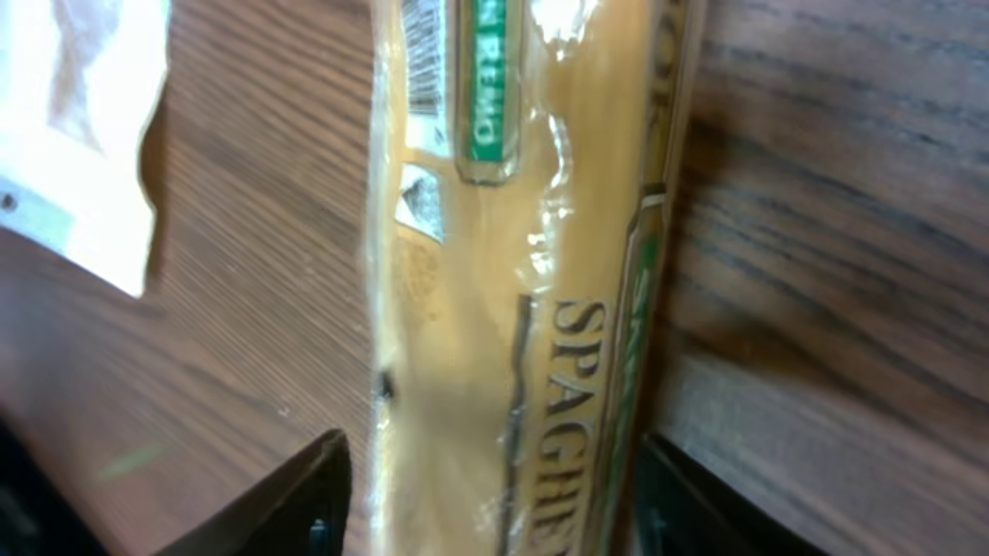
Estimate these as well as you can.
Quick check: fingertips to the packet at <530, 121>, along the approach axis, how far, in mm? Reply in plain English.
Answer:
Along where the gripper points, the separation between its tips and the packet at <530, 121> is 9mm.
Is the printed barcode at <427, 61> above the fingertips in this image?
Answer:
Yes.
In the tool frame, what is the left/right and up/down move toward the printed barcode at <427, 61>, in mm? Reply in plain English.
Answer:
To point right at the printed barcode at <427, 61>, I need to shift 10mm to the left and 69mm up.
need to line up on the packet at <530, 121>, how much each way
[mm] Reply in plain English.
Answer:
To center the packet at <530, 121> on the tool axis, the gripper moves 6mm to the right and 61mm up.
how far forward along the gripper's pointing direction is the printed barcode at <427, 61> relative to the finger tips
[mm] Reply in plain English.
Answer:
To be level with the printed barcode at <427, 61>, the gripper must still advance 19mm.
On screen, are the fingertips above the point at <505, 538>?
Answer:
Yes.
